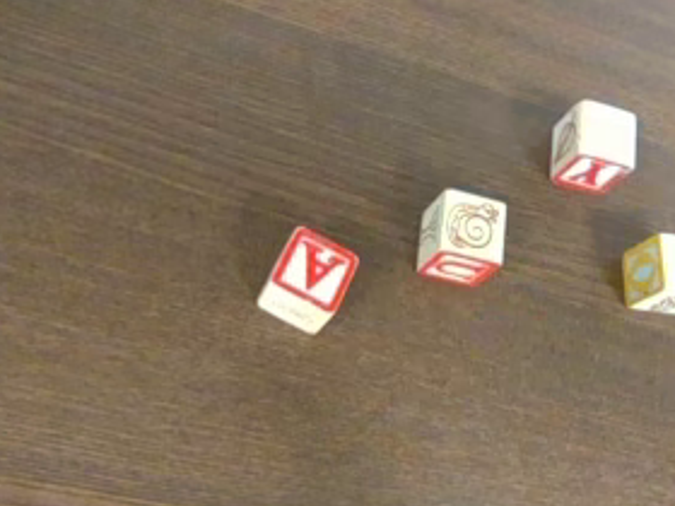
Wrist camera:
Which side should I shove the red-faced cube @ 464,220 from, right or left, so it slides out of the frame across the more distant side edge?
right

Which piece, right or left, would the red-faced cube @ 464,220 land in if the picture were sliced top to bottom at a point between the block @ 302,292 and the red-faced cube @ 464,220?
right

